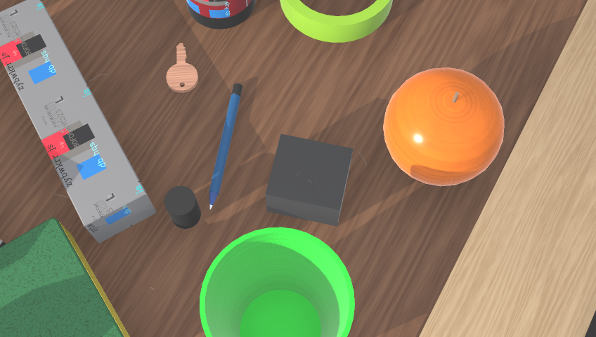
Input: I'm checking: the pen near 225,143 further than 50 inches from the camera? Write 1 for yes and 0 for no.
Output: 0
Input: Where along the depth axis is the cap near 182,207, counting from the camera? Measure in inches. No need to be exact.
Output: The distance between the lens and the cap near 182,207 is 19 inches.
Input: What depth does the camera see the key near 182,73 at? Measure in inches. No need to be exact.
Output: Relative to the camera, the key near 182,73 sits at a depth of 22 inches.
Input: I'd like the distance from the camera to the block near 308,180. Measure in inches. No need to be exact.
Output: From the viewpoint of this photo, the block near 308,180 is 19 inches away.
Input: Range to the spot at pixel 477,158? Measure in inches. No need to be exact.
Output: From the lens, the spot at pixel 477,158 is about 19 inches away.
